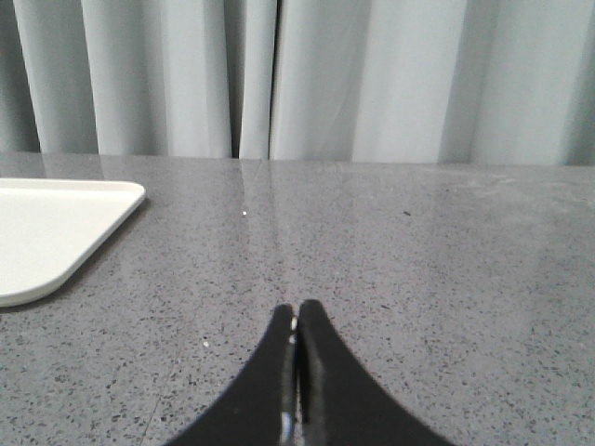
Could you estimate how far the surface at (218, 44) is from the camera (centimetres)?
around 58.6 cm
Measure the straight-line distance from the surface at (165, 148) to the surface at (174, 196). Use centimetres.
around 19.4 cm
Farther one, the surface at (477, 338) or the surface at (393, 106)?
the surface at (393, 106)
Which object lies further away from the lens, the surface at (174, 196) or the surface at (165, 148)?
the surface at (165, 148)
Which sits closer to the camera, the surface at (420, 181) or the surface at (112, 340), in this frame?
the surface at (112, 340)
